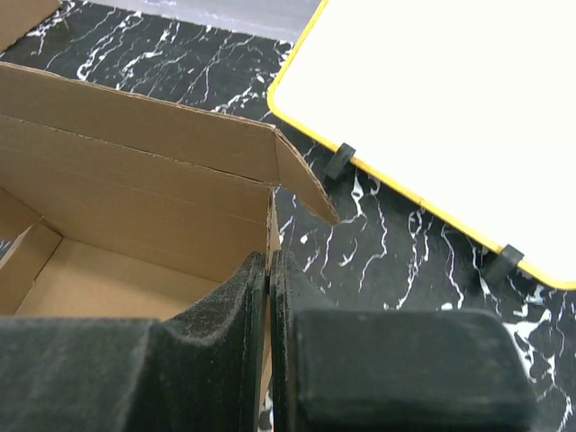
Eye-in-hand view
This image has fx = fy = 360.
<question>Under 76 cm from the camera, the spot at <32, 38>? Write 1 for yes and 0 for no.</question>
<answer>1</answer>
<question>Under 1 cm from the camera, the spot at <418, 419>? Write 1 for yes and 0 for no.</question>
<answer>0</answer>
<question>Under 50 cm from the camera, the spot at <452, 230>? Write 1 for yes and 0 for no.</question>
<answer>1</answer>
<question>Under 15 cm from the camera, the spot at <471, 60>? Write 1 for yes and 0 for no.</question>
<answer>0</answer>
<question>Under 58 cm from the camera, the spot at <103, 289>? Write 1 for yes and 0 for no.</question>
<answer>1</answer>
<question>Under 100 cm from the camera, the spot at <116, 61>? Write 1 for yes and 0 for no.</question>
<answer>1</answer>
